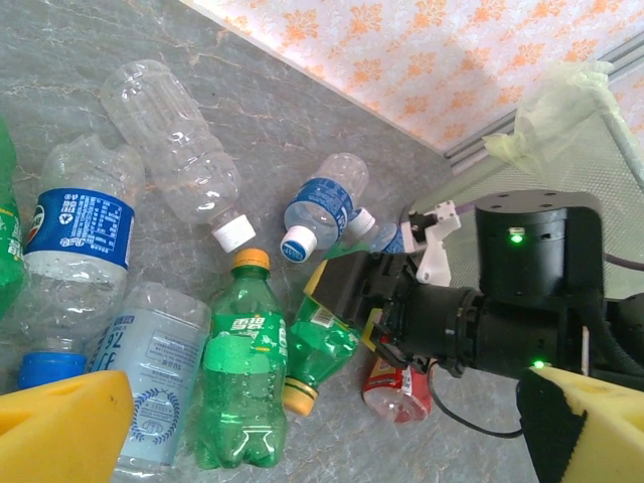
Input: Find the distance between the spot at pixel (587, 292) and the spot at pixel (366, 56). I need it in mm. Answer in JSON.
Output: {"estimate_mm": 525}
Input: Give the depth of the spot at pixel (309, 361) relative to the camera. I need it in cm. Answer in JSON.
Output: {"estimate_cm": 32.6}
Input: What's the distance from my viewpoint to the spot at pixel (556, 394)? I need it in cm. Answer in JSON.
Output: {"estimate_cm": 7.8}
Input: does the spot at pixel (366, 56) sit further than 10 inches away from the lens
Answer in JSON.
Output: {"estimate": true}
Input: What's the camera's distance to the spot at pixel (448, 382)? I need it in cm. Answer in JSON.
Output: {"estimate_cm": 50.3}
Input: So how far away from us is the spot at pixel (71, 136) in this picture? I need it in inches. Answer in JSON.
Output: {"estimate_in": 11.9}
